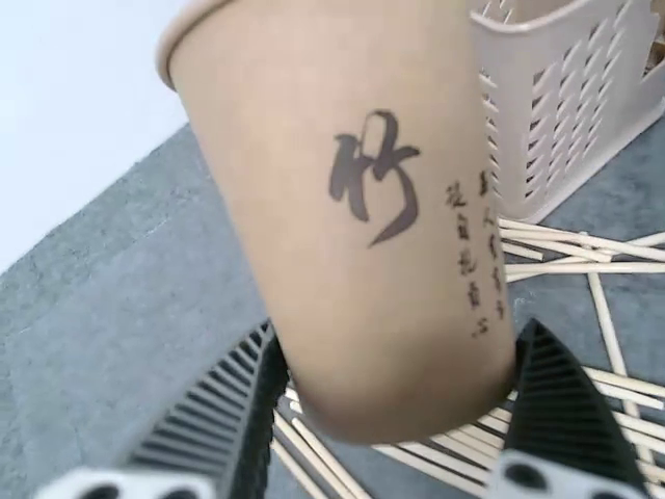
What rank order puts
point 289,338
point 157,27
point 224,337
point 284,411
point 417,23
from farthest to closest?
point 157,27 > point 224,337 > point 284,411 > point 289,338 > point 417,23

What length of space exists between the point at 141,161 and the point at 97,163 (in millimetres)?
42

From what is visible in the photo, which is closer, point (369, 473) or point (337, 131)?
point (337, 131)

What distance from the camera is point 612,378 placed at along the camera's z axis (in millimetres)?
251

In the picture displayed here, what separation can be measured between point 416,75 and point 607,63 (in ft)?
0.701

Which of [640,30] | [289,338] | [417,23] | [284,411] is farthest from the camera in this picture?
[284,411]

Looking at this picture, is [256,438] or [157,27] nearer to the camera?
[256,438]

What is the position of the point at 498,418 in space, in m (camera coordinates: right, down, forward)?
(0.094, 0.094, 0.264)

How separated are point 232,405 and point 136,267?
359mm

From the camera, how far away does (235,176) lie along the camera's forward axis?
0.086 metres

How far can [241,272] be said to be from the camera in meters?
0.375

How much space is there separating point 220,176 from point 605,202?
0.963 feet

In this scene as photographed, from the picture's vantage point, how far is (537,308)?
11.35 inches

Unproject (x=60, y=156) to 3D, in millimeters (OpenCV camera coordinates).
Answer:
(-252, -87, 440)

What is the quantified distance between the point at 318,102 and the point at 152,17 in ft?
1.358

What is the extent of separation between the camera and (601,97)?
251mm

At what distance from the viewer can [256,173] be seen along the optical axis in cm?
8.2

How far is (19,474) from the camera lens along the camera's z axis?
353 millimetres

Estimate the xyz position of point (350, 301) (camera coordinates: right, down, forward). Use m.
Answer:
(0.004, 0.009, 0.085)

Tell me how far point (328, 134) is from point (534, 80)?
17.0cm

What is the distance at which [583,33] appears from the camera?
0.660 feet

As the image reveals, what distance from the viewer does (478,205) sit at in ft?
0.279

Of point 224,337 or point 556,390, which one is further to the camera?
point 224,337
